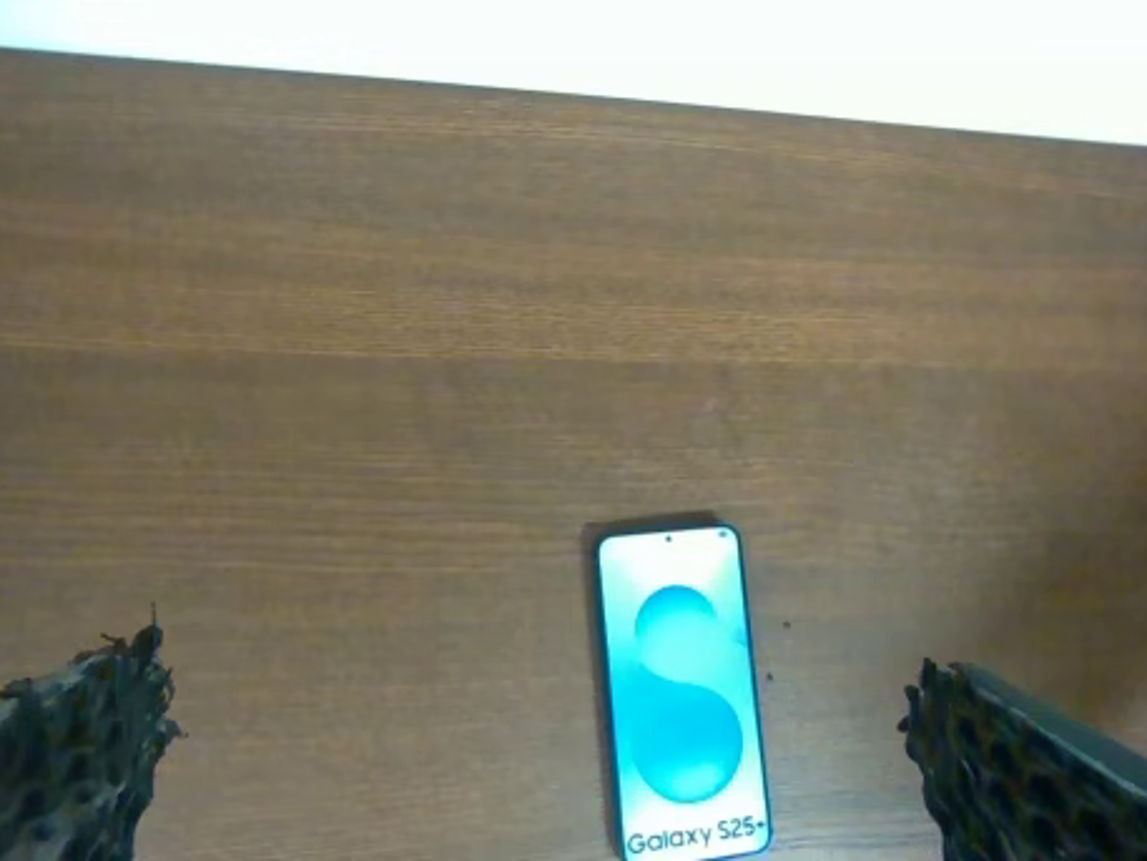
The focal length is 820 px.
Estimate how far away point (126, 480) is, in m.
0.37
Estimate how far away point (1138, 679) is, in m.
0.46
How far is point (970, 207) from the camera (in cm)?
48.5
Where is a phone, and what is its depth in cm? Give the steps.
Pixel: (671, 586)
Edges: (609, 701), (756, 687)
Span in pixels = sqrt((756 - 609)^2 + (701 - 687)^2) = 148 px
Physical span ≈ 7.4 cm
Distance from the camera = focal length * physical span / span in pixels = 820 * 7.4 / 148 = 41.0 cm
